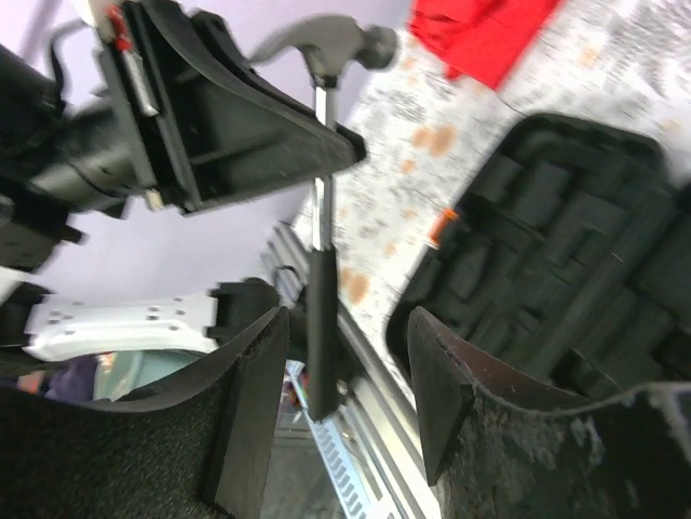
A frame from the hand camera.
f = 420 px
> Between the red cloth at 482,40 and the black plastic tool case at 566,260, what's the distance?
281 mm
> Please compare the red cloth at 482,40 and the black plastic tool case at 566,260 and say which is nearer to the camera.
The black plastic tool case
